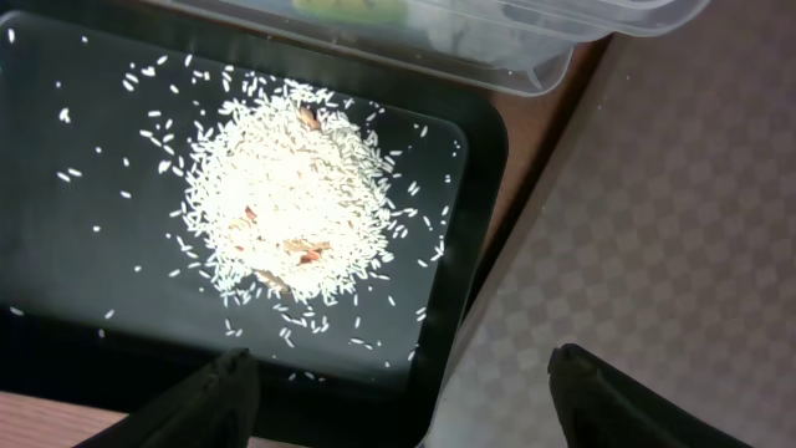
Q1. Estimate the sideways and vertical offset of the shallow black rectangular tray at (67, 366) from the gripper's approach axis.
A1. To line the gripper up with the shallow black rectangular tray at (67, 366) in its own frame, it should move 179 mm to the left and 90 mm down.

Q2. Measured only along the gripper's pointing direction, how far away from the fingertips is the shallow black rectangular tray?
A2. Measured along the approach axis, the fingertips are short of the shallow black rectangular tray by 88 mm.

